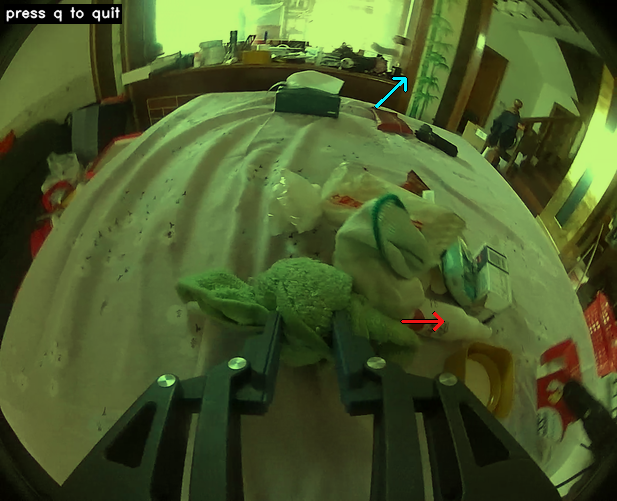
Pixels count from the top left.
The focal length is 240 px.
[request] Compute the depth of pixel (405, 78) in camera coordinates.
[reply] 645 millimetres or so.
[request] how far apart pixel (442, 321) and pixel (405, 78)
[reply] It comes to 909 millimetres.
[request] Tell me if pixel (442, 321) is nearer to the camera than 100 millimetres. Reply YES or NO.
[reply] NO
